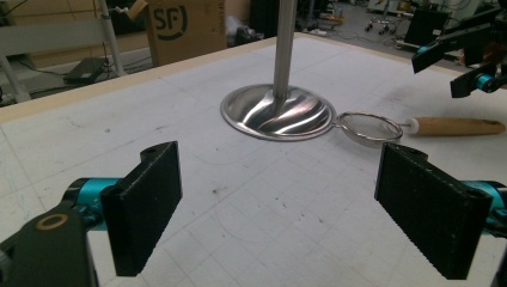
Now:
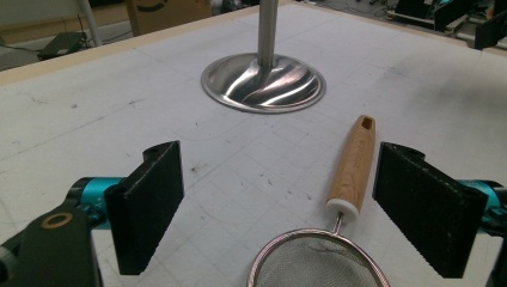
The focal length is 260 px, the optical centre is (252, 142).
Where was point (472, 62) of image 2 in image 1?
[478, 95]
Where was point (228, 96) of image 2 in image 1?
[245, 124]
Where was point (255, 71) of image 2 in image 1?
[270, 101]
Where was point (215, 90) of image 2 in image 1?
[234, 118]
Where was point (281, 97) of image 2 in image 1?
[294, 126]
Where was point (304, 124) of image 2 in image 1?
[316, 152]
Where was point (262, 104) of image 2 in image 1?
[276, 132]
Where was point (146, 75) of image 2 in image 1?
[171, 103]
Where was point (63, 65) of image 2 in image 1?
[98, 92]
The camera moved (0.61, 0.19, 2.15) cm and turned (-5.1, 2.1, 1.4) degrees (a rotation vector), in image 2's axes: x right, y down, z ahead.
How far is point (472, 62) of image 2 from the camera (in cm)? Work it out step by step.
Match in image 1: (478, 95)
Lens distortion: small
Without the rotation = (478, 95) rotated by (5.1, -2.1, -1.4) degrees = (465, 67)
Disparity in x = 465 - 472 = -7 px, too small to triangulate
Depth ≈ 38.8 cm
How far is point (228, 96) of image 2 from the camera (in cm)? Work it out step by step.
Match in image 1: (245, 124)
Lens distortion: small
Without the rotation = (245, 124) rotated by (5.1, -2.1, -1.4) degrees = (235, 101)
Disparity in x = 235 - 228 = 7 px, too small to triangulate
Depth ≈ 27.3 cm
